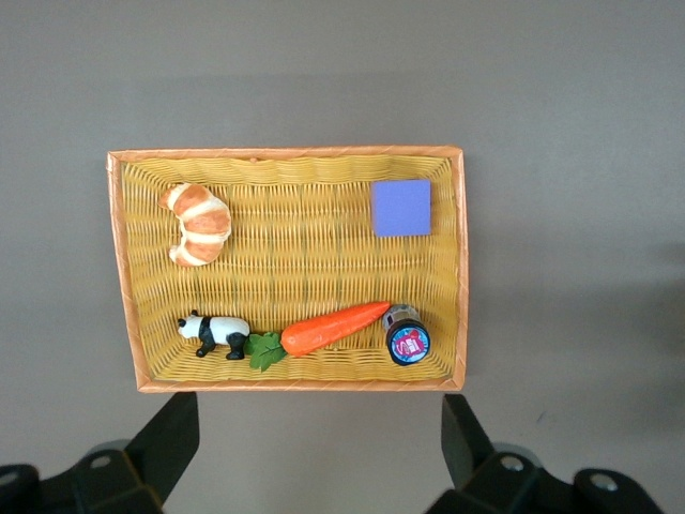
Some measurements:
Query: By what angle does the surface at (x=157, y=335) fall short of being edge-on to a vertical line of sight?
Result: About 28°.
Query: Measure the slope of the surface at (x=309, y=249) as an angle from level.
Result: About 1°.
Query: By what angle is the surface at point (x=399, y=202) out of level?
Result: About 1°.
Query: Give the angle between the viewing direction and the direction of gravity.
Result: About 8°.
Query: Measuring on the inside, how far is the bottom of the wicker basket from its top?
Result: About 66 mm.
